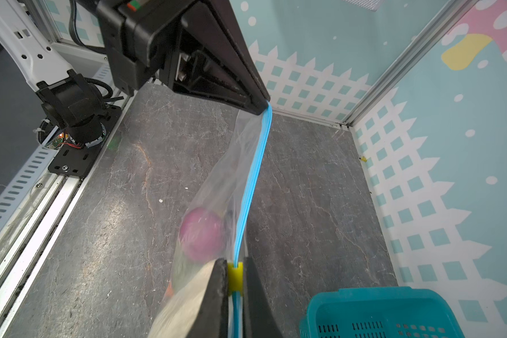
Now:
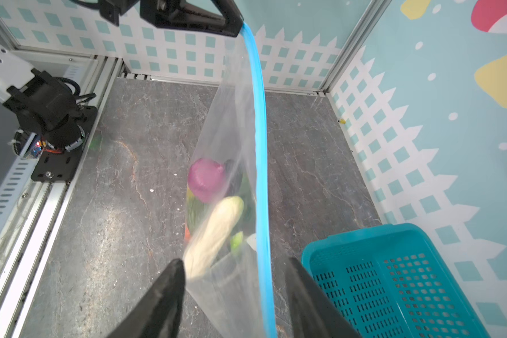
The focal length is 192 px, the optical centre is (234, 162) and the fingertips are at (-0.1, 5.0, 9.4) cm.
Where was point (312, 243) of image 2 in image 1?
[322, 293]
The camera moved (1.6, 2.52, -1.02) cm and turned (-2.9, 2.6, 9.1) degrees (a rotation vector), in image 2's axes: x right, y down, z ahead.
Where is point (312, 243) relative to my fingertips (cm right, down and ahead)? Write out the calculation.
In image 1: (322, 293)
Lens distortion: small, but non-square pixels can throw off triangulation
Estimated depth ≈ 31.5 cm
Right of the camera ≈ 12.8 cm
Down from the camera ≈ 12.3 cm
From the fingertips = (right, down, depth) - fingertips = (12.8, 12.3, 31.5) - (-0.1, 5.0, 9.4) = (12.9, 7.3, 22.1) cm
Between the fingers? no
